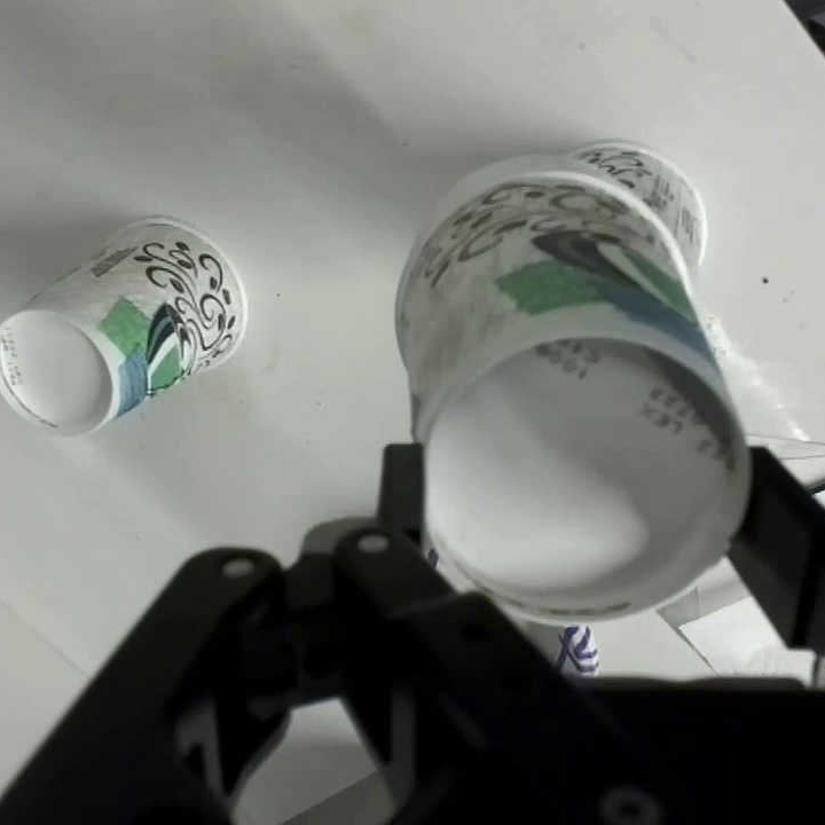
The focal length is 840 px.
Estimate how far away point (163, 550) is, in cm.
54.1
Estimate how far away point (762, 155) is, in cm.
37.7
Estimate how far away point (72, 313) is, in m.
0.35
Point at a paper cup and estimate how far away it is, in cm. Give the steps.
Location: (133, 324)
Edges: (82, 265), (151, 396)
Size in pixels = √((151 − 82)² + (396 − 265)²) = 148 px
True size ≈ 6.8 cm
Distance from the camera = focal length × true size ÷ size in pixels = 840 × 6.8 ÷ 148 = 38.6 cm
